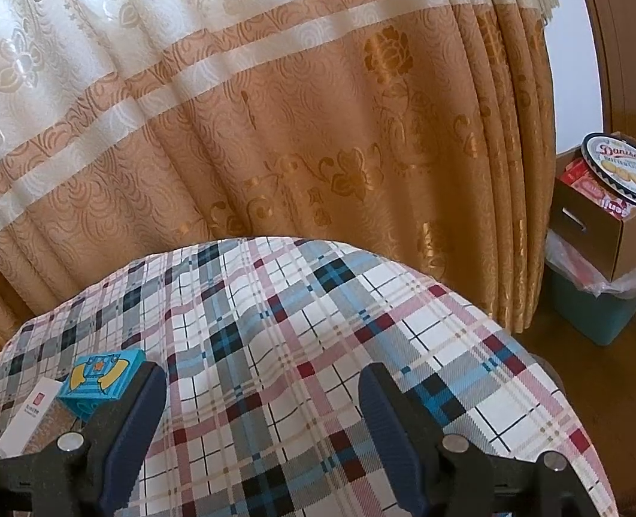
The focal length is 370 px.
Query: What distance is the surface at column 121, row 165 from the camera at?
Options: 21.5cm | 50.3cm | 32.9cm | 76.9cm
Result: 32.9cm
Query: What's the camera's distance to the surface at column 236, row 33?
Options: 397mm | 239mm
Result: 397mm
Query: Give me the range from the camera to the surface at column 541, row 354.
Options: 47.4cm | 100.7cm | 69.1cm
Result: 69.1cm
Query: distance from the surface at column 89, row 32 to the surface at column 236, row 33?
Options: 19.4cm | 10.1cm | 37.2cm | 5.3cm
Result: 19.4cm
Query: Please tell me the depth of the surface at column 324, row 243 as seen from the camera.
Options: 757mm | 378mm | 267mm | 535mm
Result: 267mm
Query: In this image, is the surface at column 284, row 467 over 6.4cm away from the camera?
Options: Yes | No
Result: Yes
